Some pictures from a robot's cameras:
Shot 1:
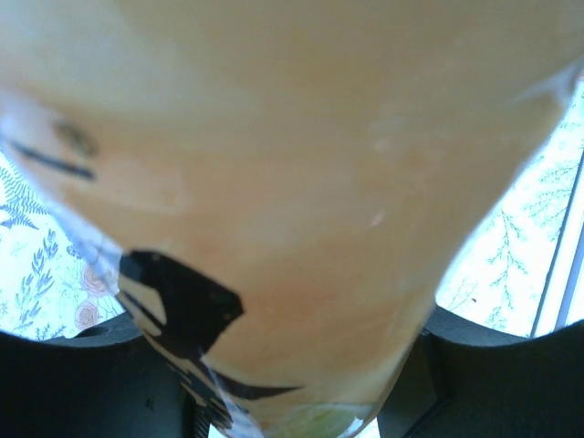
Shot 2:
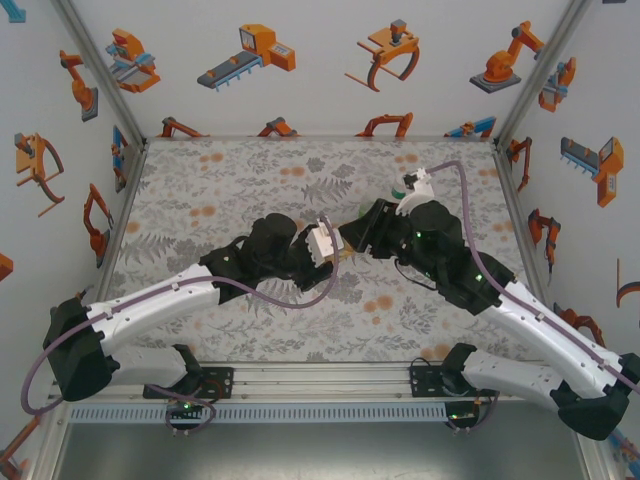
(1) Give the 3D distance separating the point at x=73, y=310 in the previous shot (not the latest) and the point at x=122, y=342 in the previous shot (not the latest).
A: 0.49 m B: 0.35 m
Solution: B
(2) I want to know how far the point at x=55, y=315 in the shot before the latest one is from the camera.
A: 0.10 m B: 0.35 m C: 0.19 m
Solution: B
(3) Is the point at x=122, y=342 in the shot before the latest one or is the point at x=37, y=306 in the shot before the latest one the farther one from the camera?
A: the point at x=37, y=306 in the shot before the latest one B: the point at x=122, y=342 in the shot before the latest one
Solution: A
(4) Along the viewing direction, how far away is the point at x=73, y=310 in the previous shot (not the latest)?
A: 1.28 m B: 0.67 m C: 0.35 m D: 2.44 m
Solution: C
